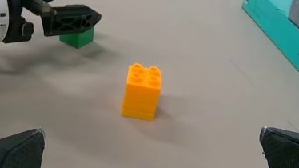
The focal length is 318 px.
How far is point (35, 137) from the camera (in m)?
0.091
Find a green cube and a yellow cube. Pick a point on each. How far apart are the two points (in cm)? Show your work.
Green cube: at (77, 37), depth ≈ 36.7 cm
Yellow cube: at (141, 92), depth ≈ 27.7 cm
Difference in the image plane ≈ 9.7 cm
Depth difference = 36.7 - 27.7 = 9.0 cm
Distance = √(difference in the image plane² + depth difference²) = √(9.7² + 9.0²) = 13.2 cm
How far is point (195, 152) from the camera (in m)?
0.271
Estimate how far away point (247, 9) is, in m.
0.560
